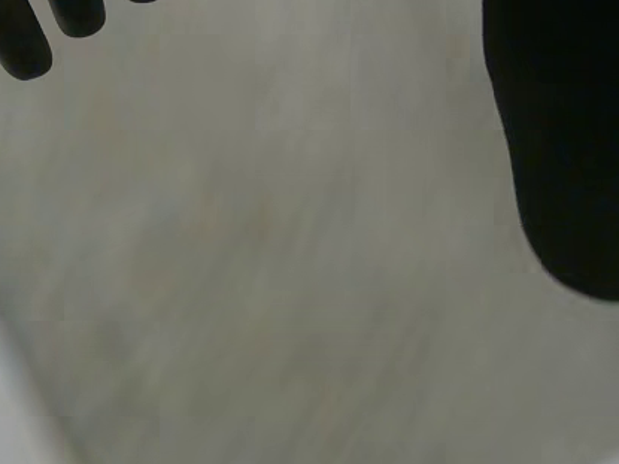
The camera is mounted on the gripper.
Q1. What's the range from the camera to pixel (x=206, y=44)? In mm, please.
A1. About 637 millimetres

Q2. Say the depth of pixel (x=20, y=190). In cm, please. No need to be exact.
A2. About 62 centimetres

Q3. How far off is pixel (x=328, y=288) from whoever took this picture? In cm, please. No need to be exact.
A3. About 64 centimetres

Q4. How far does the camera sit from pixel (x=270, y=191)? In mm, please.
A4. About 637 millimetres

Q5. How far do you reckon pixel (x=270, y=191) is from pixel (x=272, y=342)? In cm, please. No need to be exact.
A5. About 16 centimetres

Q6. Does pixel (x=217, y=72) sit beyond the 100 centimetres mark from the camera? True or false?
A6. False

